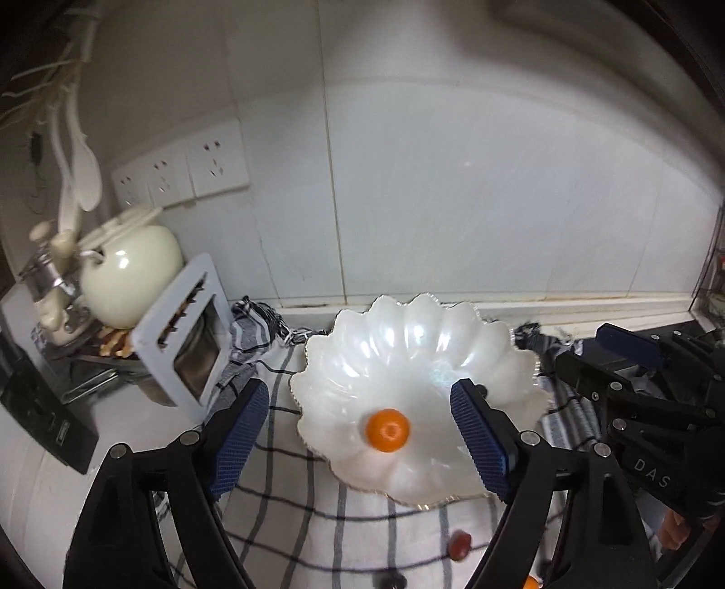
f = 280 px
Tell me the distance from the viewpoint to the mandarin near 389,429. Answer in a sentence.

Looking through the camera, the mandarin near 389,429 is about 261 millimetres away.

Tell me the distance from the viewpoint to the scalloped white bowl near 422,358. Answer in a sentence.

Looking through the camera, the scalloped white bowl near 422,358 is about 376 millimetres away.

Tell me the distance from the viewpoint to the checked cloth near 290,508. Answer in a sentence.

Looking through the camera, the checked cloth near 290,508 is about 229 millimetres away.

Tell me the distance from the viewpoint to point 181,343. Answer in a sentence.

Looking through the camera, point 181,343 is about 276 millimetres away.

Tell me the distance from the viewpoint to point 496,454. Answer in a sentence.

Looking through the camera, point 496,454 is about 68 millimetres away.

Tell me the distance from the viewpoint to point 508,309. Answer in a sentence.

Looking through the camera, point 508,309 is about 403 millimetres away.

